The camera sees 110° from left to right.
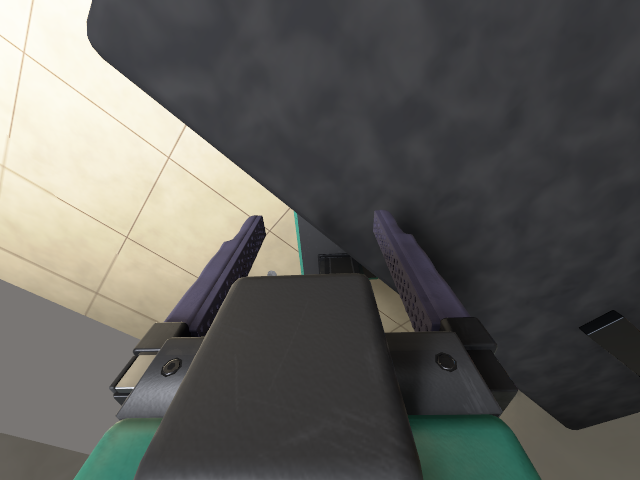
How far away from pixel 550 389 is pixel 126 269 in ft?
6.473

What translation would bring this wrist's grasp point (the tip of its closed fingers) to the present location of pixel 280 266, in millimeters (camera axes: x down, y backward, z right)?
(180, -1252, -248)

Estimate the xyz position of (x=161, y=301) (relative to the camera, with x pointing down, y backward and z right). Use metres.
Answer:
(0.433, -1.586, -1.116)

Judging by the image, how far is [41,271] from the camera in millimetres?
1463

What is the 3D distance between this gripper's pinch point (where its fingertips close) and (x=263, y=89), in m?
0.136

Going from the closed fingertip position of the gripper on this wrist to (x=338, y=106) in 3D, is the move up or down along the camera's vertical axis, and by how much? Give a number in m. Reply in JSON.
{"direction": "up", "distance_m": 0.110}

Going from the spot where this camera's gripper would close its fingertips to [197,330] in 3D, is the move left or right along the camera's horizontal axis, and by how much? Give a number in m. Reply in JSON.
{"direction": "left", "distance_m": 0.042}

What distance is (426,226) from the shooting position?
0.879 feet

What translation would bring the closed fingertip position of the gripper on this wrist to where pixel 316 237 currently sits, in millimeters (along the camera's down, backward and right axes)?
(1, -865, -15)

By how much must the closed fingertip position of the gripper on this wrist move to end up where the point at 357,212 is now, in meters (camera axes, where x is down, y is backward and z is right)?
(-0.019, -0.092, 0.044)

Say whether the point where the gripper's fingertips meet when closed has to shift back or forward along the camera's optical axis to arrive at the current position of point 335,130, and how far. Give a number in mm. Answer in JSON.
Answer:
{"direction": "forward", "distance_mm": 49}

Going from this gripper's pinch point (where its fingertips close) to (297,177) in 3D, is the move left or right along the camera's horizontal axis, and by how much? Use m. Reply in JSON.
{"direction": "left", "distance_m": 0.023}

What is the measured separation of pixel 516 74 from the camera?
0.194 meters

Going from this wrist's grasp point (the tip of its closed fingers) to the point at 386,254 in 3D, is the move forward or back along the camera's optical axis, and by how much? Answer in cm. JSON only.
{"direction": "back", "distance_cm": 3.5}

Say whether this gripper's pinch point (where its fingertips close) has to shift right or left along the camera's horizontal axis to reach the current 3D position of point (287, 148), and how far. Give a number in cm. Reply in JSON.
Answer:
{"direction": "left", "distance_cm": 3.2}

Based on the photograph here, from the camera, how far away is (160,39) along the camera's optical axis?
185 mm

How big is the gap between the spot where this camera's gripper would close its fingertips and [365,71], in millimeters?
141

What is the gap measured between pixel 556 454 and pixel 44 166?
2.759 metres

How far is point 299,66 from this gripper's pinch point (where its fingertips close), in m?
0.139

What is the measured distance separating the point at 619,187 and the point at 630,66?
0.120 meters
